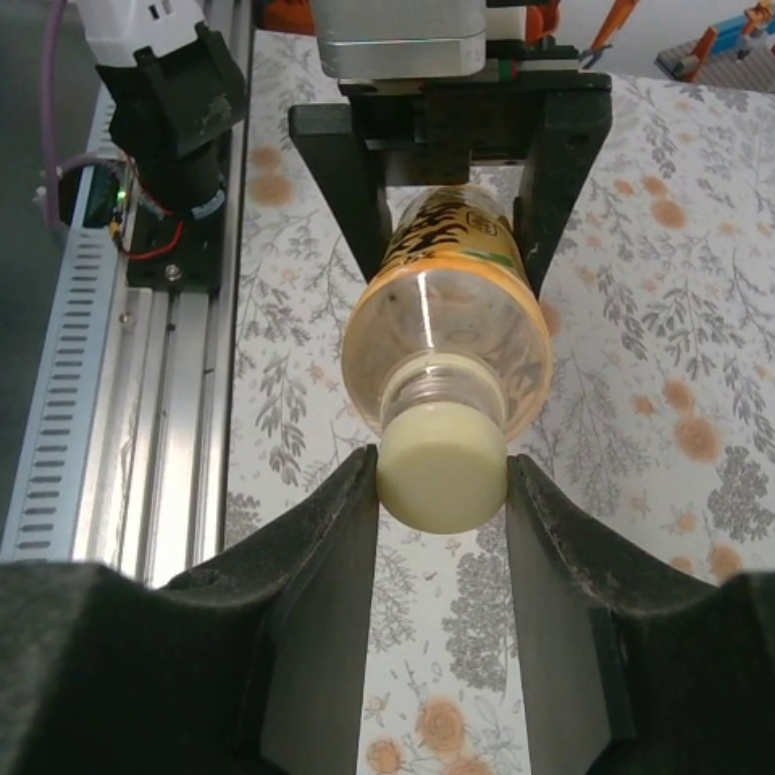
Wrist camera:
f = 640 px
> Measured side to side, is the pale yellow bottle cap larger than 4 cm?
Nope.
